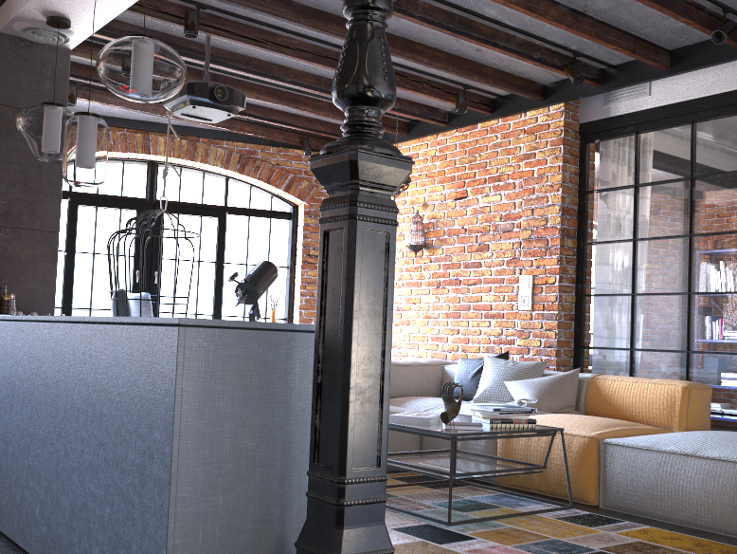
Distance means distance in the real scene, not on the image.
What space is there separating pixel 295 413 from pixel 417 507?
1.93m

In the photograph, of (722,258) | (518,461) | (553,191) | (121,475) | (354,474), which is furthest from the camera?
(553,191)

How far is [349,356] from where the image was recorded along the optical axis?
202 centimetres

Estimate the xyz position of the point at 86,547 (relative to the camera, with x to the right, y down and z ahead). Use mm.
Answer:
(-837, 803, 2482)

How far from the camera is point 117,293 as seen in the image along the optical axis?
20.4 feet

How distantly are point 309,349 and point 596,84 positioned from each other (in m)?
4.12

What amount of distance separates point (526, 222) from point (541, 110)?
0.83 meters

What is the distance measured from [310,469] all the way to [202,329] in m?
0.45

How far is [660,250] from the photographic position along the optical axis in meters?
5.60

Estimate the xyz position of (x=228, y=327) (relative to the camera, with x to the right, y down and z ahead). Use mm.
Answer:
(-366, 133, 2198)

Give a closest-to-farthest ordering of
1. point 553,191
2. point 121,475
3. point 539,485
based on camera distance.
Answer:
point 121,475
point 539,485
point 553,191

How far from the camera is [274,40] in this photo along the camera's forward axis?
5379 mm

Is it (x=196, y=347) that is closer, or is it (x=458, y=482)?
(x=196, y=347)

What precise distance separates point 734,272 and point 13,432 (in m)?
4.17

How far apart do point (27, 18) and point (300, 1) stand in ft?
4.85

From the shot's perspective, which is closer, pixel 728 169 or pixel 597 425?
pixel 597 425

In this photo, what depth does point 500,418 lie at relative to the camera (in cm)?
403

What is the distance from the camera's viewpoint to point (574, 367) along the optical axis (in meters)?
6.06

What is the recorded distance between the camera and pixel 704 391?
4.86 meters

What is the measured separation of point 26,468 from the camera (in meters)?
3.00

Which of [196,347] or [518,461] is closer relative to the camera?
[196,347]

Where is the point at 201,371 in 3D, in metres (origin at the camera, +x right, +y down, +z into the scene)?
(-0.43, 0.24, 2.13)

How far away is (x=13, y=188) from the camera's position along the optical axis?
185 inches
